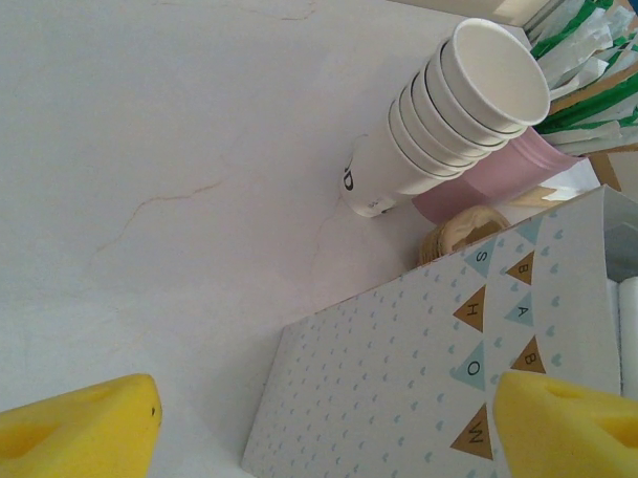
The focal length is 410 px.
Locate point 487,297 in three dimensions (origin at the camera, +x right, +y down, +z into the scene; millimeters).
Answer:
(62, 21, 151)

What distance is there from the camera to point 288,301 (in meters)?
0.359

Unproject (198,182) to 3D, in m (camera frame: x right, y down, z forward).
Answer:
(-0.106, -0.049, 0.364)

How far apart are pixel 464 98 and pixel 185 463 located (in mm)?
311

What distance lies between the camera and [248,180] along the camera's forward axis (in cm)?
38.7

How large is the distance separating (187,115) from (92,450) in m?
0.359

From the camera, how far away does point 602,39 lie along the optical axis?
0.921 ft

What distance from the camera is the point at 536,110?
0.284 metres

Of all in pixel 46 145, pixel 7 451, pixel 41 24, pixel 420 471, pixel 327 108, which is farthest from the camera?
pixel 327 108

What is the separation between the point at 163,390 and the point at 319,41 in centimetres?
42.2

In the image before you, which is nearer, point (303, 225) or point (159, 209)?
point (159, 209)

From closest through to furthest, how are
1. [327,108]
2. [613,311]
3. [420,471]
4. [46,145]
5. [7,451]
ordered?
[7,451] → [613,311] → [420,471] → [46,145] → [327,108]

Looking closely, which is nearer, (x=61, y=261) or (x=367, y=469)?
(x=367, y=469)

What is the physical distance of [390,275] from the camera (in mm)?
416

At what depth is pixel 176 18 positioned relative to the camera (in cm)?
42.0

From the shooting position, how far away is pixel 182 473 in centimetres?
27.8

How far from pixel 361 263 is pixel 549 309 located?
28.3 centimetres

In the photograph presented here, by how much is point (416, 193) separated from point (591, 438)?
326 mm

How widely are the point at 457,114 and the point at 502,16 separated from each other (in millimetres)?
608

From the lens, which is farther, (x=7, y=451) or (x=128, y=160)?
(x=128, y=160)

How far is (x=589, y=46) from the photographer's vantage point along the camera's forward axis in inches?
11.29

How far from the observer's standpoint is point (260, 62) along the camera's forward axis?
0.447 m

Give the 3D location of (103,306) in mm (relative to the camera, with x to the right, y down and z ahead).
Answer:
(-156, 49, 296)
